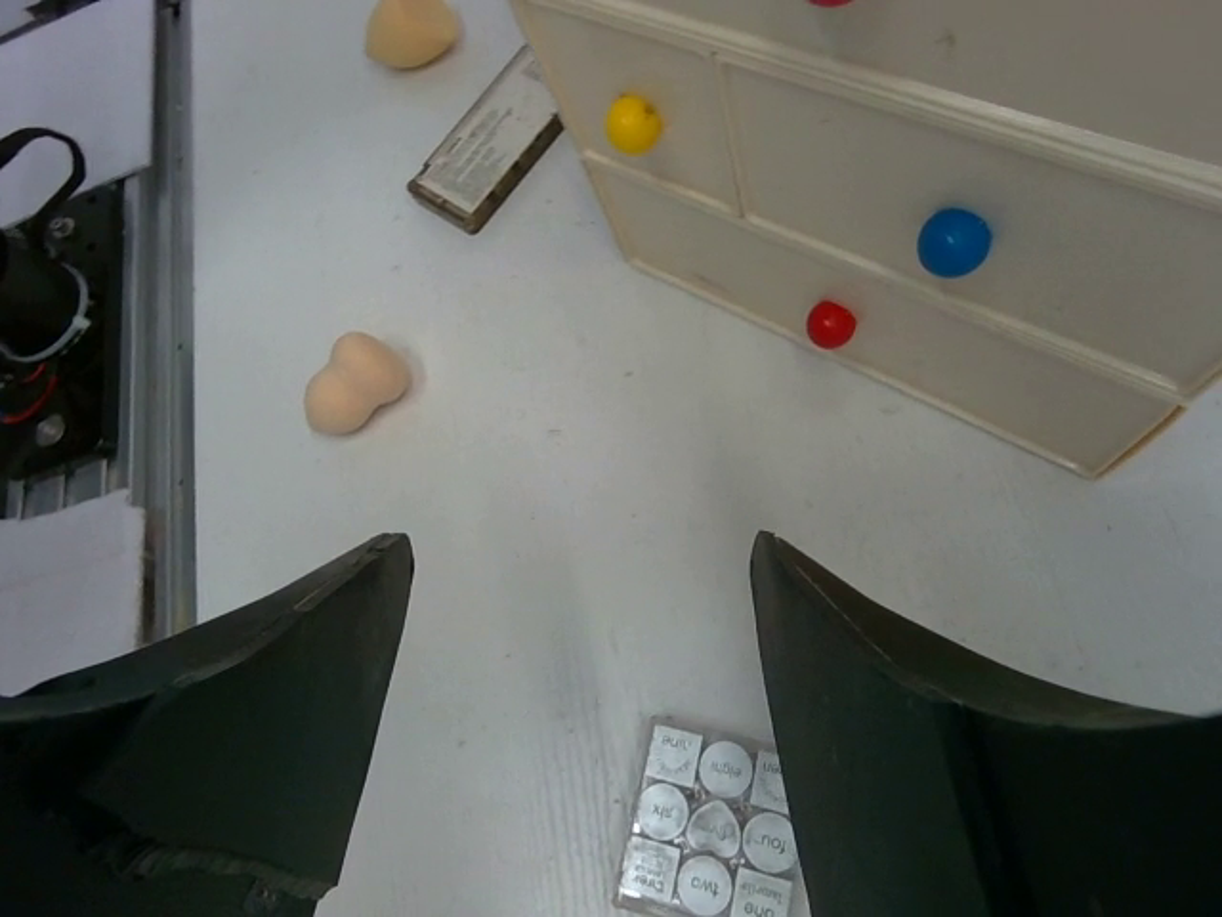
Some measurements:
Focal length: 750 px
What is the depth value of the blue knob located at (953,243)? Roughly 20.0 cm
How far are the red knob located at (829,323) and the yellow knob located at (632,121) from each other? Roughly 10.5 cm
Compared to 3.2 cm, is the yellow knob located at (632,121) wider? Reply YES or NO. NO
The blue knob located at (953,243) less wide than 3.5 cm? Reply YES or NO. YES
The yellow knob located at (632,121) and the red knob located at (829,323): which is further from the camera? The red knob
